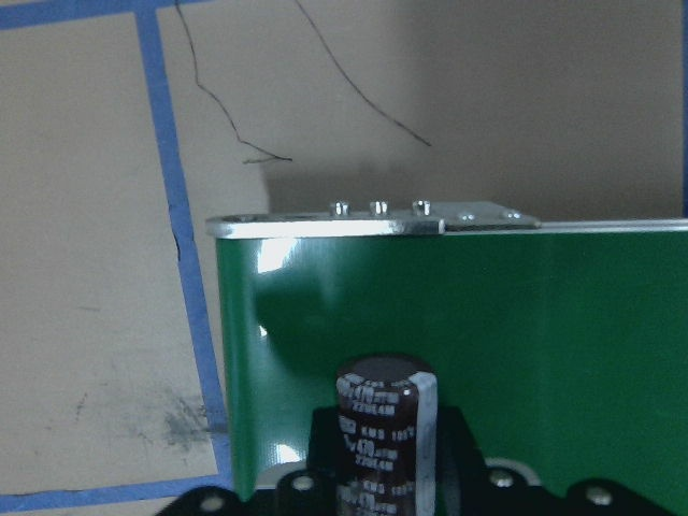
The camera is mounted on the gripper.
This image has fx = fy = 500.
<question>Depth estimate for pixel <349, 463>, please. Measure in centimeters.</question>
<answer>14.3 centimeters.</answer>
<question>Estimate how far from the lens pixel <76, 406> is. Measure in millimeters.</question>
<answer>259 millimeters.</answer>
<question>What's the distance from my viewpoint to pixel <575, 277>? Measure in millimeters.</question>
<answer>172 millimeters.</answer>
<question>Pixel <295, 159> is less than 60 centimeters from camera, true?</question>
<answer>Yes.</answer>
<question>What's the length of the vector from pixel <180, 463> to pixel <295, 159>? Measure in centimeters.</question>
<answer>17.1 centimeters.</answer>
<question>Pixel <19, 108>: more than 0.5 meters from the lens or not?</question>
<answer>No.</answer>
